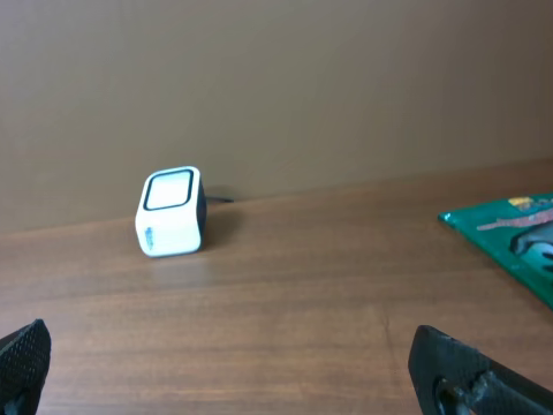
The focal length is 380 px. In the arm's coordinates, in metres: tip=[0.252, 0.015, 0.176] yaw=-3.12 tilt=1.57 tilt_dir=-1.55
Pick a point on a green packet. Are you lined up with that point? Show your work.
Green packet: pixel (545, 248)
Going straight down, the gripper lands: below the picture
Offset right in the picture ≈ 0.276 m
Offset up in the picture ≈ 0.239 m
Picture right, in the arm's axes = (cos(yaw), sin(yaw)) = (cos(-3.12), sin(-3.12)) = (-1.000, -0.022)
Picture up, in the arm's axes = (-sin(yaw), cos(yaw)) = (0.022, -1.000)
Move = offset right × picture right + offset up × picture up = 0.276 × (-1.000, -0.022) + 0.239 × (0.022, -1.000) = (-0.271, -0.245) m
Target = tip + move = (0.252, 0.015) + (-0.271, -0.245) = (-0.019, -0.230) m
Distance to move = √((-0.271)² + (-0.245)²) = 0.365 m
Lined up (within 0.02 m)? 0.365 ≥ 0.02, so no
